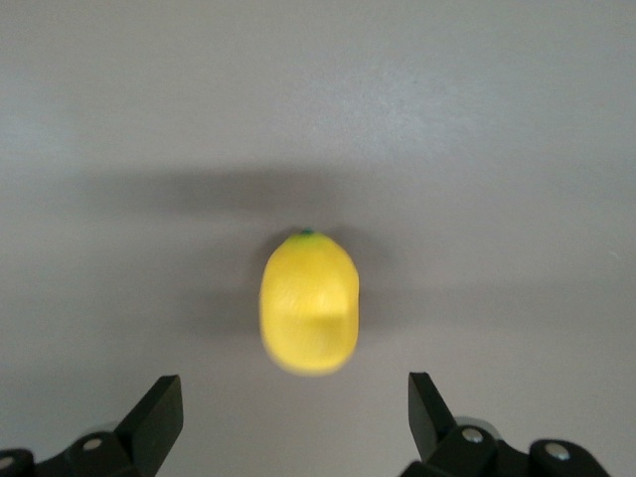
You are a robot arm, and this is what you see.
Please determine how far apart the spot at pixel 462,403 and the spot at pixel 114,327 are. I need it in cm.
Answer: Around 26.1 centimetres, point to point.
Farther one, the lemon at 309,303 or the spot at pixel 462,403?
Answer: I think the spot at pixel 462,403.
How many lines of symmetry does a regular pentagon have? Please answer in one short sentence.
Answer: A regular pentagon has five lines of symmetry.
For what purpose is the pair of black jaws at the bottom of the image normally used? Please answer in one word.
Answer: Grasping
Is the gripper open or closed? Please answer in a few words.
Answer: The gripper is open.
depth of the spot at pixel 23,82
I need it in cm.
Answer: About 23.8 centimetres.
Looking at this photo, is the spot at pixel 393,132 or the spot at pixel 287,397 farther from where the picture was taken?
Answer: The spot at pixel 287,397 is the more distant one.
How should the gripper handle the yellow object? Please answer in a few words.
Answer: Grip its sides gently.
